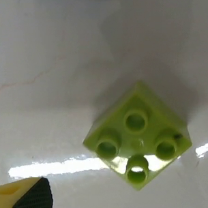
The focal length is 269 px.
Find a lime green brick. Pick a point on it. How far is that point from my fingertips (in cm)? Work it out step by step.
Where the fingertips would meet: pixel (146, 191), depth ≈ 9.4 cm
Lime green brick: pixel (138, 135), depth ≈ 10.4 cm
Forward = object depth − fingertip depth = 10.4 − 9.4 = 1.0 cm
Right of the fingertips ≈ -0.3 cm
Down from the fingertips ≈ -1.8 cm
Distance = √(forward² + right² + down²) = √(1.0² + (-0.3)² + (-1.8)²) = 2.1 cm
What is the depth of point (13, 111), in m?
0.125
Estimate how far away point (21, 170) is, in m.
0.134
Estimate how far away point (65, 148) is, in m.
0.129
